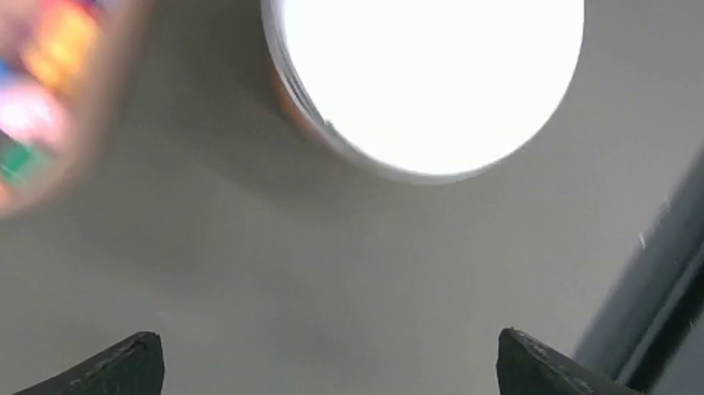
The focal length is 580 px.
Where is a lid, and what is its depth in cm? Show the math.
Location: (426, 34)
Edges: (271, 48), (579, 48)
Size in pixels = 579 - 271 = 308 px
Actual size: about 8.3 cm
Distance = focal length * actual size / size in pixels = 580 * 8.3 / 308 = 15.6 cm
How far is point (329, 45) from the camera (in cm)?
14.6
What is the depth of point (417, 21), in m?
0.148
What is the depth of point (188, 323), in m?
0.217
